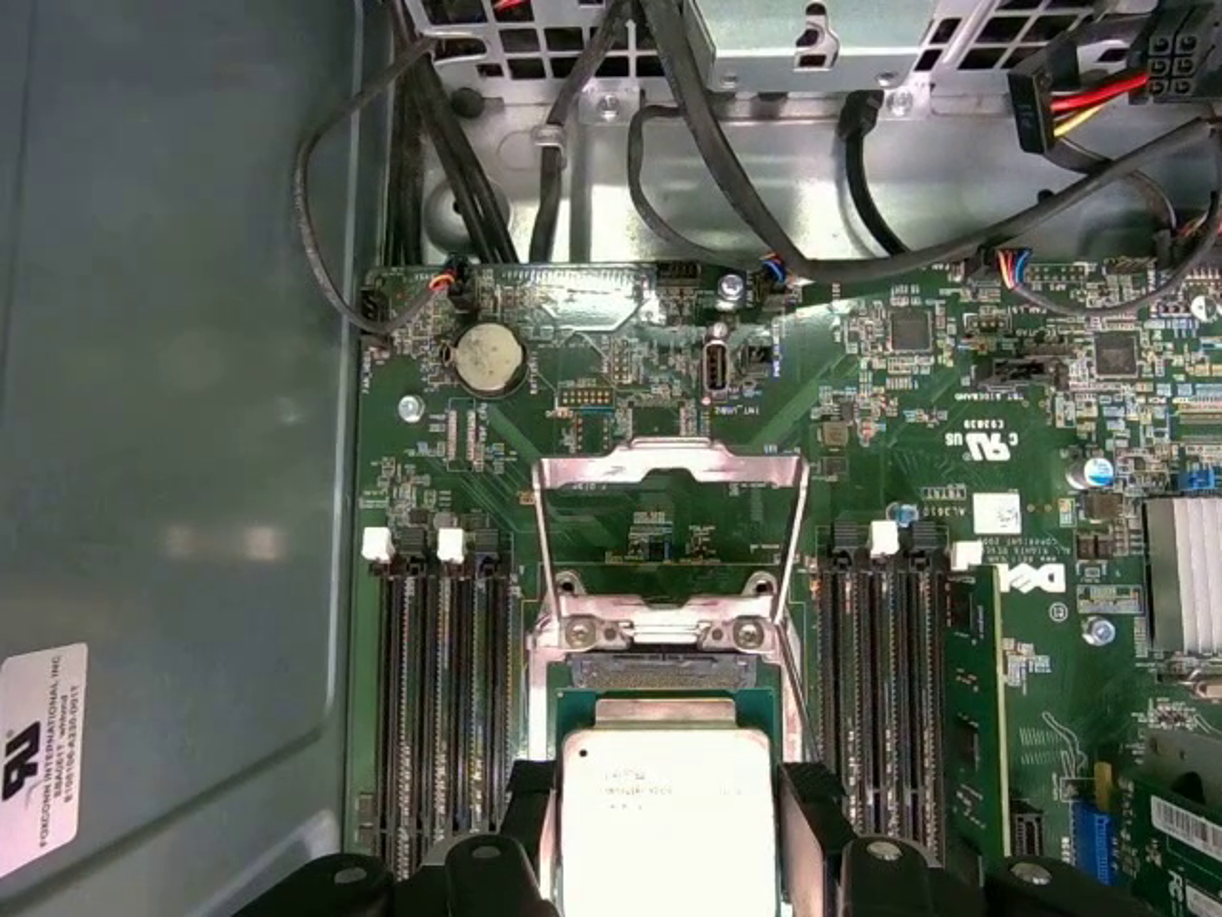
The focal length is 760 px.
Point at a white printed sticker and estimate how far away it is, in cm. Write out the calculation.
Position in the image: (39, 755)
Opposite edges: (43, 650), (43, 856)
Size in pixels = 856 - 650 = 206 px
Actual size ~ 3.1 cm
Distance from the camera = focal length * actual size / size in pixels = 760 * 3.1 / 206 = 11.4 cm
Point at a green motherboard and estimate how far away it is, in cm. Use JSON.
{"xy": [631, 383], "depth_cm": 22.2}
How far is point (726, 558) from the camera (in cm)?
21.5
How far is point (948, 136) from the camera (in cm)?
23.9
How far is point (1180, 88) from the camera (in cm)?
14.1
